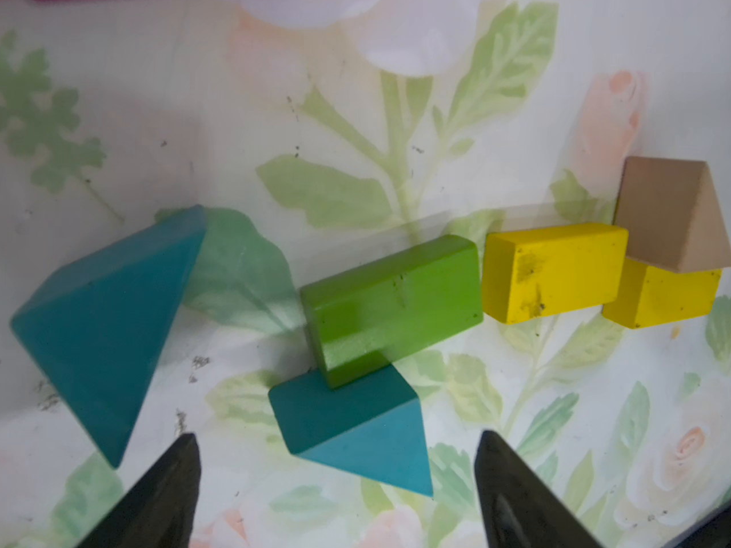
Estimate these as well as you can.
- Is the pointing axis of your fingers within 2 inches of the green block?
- Yep
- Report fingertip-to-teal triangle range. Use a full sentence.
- The teal triangle is located 0.6 inches from the end effector's fingertips.
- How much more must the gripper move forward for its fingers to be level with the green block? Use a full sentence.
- Moving straight along its axis, the tool tip reaches the level of the green block after 1.5 inches.
